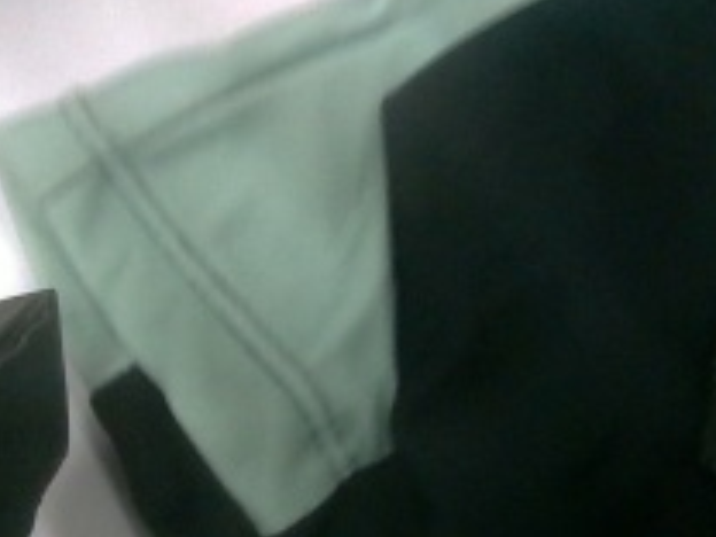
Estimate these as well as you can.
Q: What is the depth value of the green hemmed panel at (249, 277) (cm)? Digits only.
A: 10.0
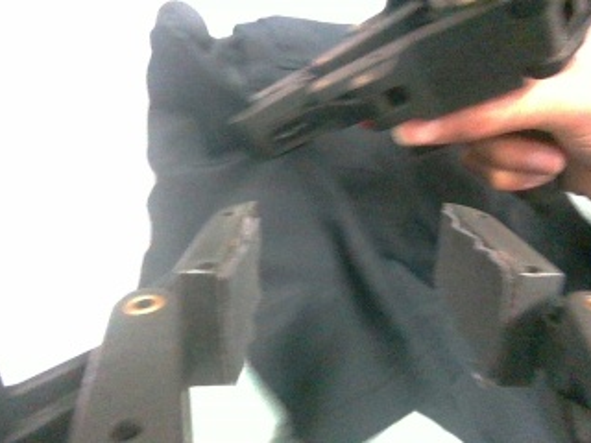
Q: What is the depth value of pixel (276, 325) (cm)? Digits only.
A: 17.4
